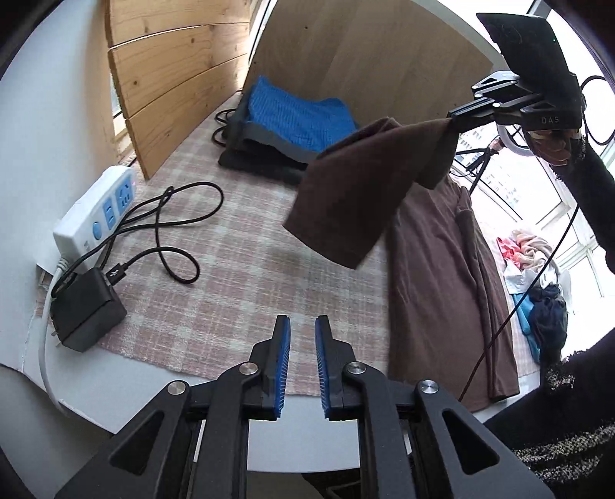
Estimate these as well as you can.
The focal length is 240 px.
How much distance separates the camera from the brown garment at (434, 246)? 34.4 cm.
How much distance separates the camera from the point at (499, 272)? 42.6 cm.
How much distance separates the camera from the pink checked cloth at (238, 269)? 22.4 cm.
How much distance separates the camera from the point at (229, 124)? 27.8 cm.
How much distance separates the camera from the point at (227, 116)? 35.6 cm.
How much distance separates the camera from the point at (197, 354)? 17.1 cm.
